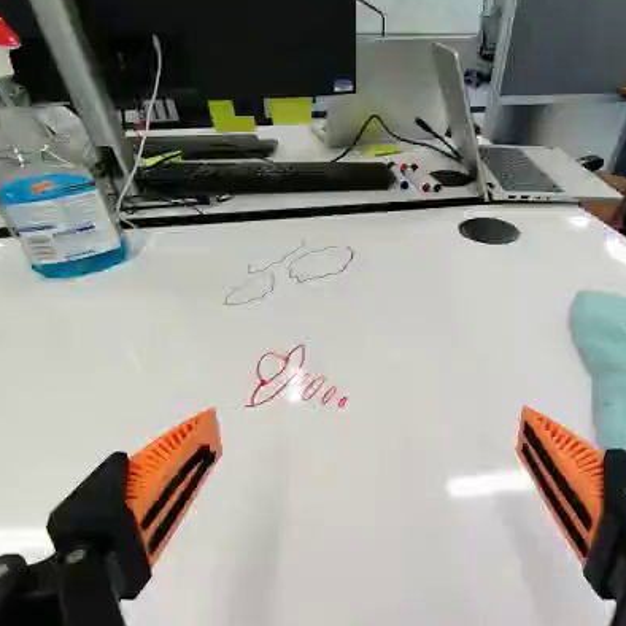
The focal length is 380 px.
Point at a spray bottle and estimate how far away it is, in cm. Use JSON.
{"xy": [51, 202], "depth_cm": 40.2}
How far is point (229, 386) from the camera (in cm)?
33.1
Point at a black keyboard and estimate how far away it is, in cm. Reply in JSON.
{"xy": [181, 178], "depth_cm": 64.4}
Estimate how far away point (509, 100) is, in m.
2.065
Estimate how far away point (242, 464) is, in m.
0.272
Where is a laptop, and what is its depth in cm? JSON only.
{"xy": [506, 172], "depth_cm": 72.1}
